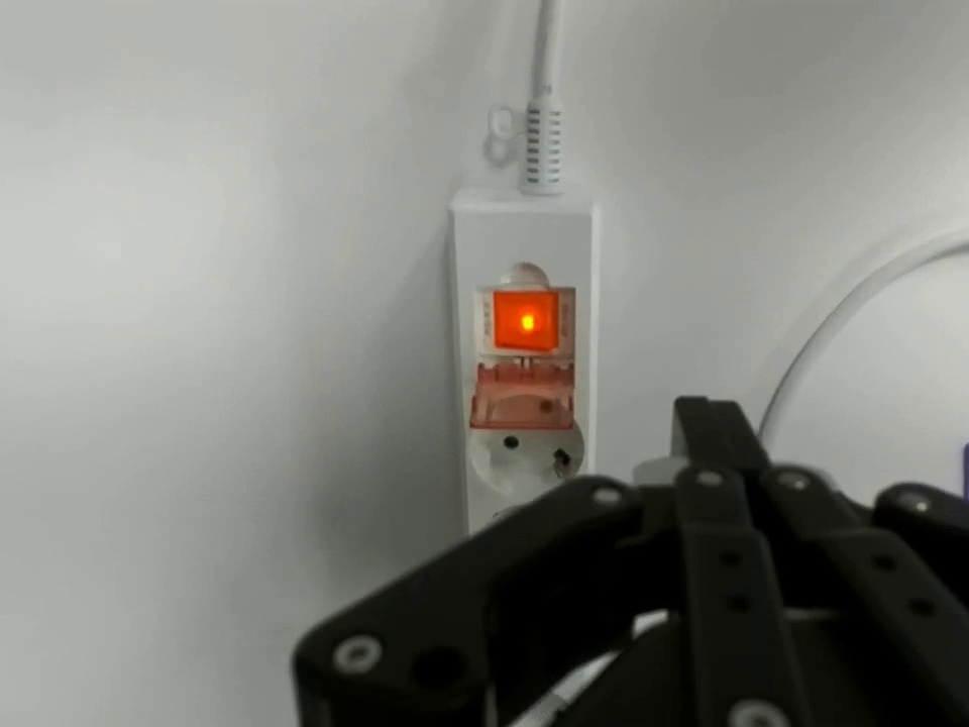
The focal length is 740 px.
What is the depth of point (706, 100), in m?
0.26
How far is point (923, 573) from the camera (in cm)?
9.5
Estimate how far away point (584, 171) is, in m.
0.27
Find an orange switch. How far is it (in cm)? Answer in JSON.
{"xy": [526, 309], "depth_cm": 24.9}
